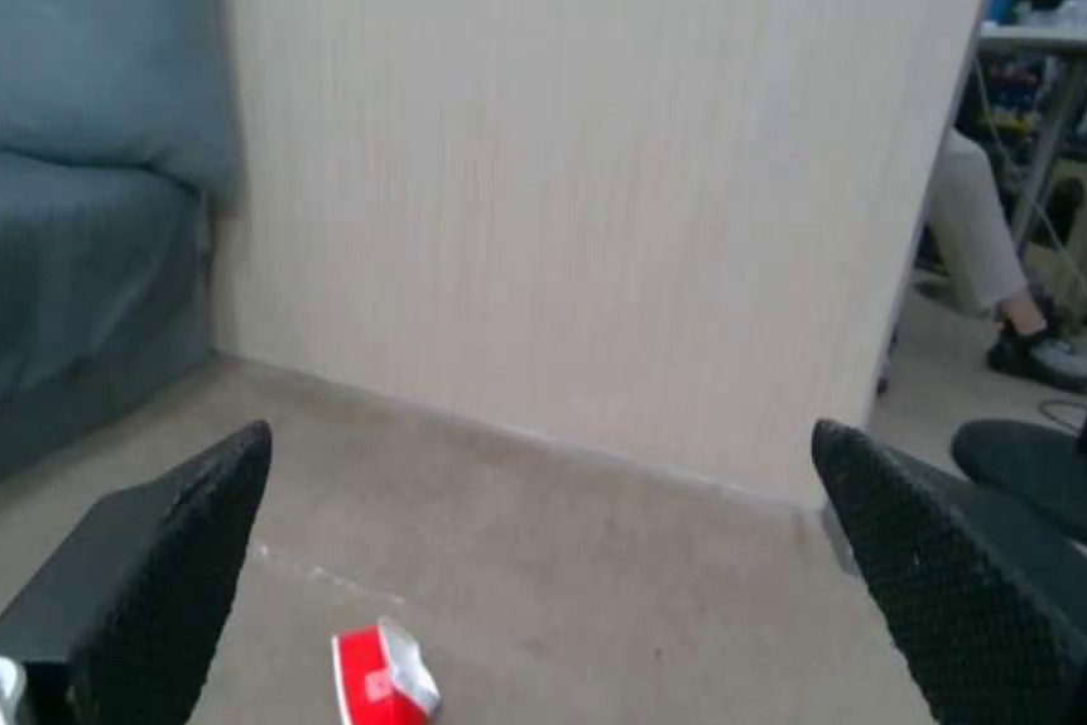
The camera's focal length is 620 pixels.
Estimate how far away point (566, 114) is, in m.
0.965
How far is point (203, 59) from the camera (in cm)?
103.5
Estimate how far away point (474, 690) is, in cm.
70.1
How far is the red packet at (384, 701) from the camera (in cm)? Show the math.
True span ≈ 10.3 cm
Edges: (339, 713), (437, 688)
Apparent span = √((437 − 339)² + (713 − 688)²) = 101 px
Depth = focal length × true span ÷ apparent span = 620 × 10.3 ÷ 101 = 63.2 cm
